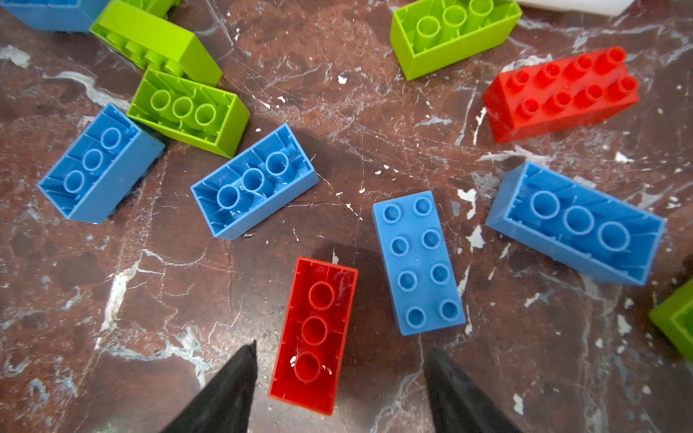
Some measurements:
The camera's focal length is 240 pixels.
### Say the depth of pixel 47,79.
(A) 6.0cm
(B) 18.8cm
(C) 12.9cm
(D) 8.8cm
(B)

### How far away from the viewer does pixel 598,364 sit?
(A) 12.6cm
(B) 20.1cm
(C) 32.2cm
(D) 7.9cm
(A)

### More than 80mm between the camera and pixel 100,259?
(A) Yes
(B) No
(A)

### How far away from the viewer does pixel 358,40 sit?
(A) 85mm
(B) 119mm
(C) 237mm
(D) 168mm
(D)

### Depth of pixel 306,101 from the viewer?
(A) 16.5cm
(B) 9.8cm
(A)

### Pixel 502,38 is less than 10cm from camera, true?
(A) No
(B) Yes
(A)

